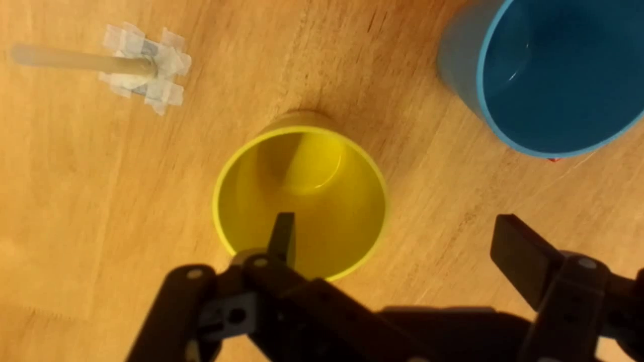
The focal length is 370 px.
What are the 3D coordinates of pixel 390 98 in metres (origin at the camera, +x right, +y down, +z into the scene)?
(0.041, -0.052, 0.228)

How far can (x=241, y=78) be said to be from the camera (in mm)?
220

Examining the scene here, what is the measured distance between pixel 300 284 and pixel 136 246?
0.686ft

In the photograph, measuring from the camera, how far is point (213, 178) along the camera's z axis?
0.245 metres

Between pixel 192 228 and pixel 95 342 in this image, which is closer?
pixel 192 228

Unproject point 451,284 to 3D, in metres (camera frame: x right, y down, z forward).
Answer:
(0.099, 0.078, 0.285)

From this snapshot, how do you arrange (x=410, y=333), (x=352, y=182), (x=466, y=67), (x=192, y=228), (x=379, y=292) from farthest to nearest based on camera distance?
(x=379, y=292) > (x=192, y=228) > (x=352, y=182) > (x=466, y=67) > (x=410, y=333)

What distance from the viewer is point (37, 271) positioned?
0.268 m

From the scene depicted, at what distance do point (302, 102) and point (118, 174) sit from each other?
0.424 ft

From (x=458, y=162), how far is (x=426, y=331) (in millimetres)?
179

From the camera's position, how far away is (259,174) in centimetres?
22.7

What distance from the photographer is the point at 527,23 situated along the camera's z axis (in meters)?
0.210

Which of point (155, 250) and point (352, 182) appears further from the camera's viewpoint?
point (155, 250)

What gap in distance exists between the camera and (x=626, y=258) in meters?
0.281

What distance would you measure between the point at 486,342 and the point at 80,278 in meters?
0.288

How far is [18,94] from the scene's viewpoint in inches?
8.65

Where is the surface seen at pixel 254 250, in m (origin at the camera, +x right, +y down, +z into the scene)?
(-0.023, 0.023, 0.125)

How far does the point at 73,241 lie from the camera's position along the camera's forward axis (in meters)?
0.259

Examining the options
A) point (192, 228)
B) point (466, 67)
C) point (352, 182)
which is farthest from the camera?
point (192, 228)

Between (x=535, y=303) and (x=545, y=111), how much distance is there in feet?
0.346

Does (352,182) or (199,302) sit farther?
(352,182)

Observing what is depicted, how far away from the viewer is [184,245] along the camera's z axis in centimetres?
26.3

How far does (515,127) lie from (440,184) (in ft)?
0.254
